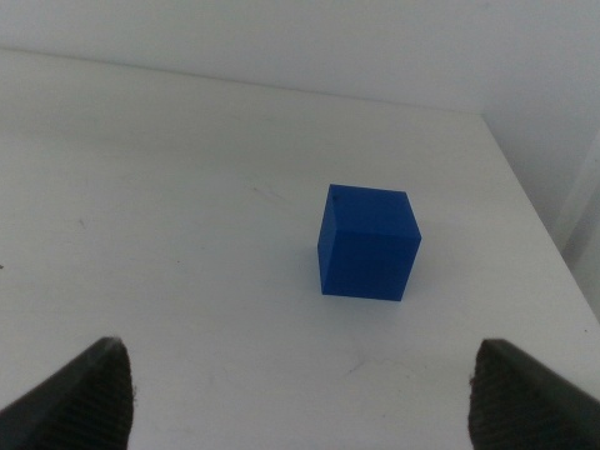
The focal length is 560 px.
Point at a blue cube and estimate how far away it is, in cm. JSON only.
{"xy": [370, 238], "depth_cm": 33.0}
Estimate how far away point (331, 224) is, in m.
0.34
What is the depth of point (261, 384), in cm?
29.8
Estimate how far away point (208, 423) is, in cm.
27.5
